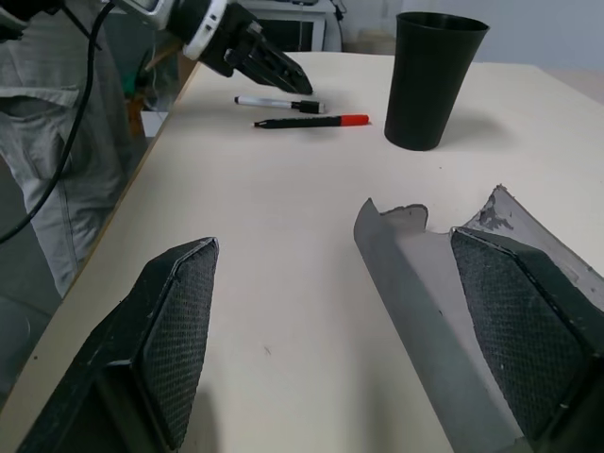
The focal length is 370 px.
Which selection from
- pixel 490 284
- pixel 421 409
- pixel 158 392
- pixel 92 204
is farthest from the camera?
pixel 92 204

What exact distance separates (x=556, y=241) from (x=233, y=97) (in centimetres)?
36.8

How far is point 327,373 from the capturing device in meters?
0.185

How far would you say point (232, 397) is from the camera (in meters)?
0.175

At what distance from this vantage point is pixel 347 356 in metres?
0.193

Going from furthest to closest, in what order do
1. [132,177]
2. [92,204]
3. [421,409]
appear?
[92,204]
[132,177]
[421,409]

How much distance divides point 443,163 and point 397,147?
4.7cm

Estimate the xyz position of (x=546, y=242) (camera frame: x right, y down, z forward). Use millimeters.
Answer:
(150, 9, 221)

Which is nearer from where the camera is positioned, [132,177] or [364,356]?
[364,356]

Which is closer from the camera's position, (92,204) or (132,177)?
(132,177)

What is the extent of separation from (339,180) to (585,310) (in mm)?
267

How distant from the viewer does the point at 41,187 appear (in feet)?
2.566

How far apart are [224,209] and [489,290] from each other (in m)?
0.227

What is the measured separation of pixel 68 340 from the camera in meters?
0.195

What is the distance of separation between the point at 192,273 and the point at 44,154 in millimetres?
836

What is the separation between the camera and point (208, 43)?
0.333 m

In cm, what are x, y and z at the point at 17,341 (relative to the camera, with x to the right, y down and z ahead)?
(-25.6, 10.6, 34.0)

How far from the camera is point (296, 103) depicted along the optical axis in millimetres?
434

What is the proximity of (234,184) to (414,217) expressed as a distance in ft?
0.485

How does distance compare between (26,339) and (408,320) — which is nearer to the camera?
(408,320)

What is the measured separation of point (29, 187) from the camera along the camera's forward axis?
780 millimetres

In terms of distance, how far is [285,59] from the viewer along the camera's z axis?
0.354 m

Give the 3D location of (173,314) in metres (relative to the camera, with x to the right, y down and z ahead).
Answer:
(-0.022, 0.016, 0.067)
